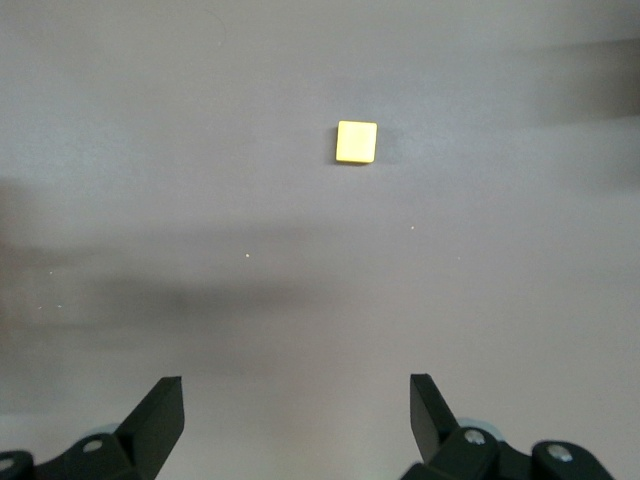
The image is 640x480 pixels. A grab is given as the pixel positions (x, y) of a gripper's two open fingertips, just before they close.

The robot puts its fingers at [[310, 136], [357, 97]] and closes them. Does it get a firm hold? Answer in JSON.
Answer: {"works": false, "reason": "slips"}

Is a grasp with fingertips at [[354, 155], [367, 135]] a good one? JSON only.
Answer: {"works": false, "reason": "too_narrow"}

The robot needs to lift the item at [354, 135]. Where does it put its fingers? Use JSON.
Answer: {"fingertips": [[330, 141], [381, 146]]}

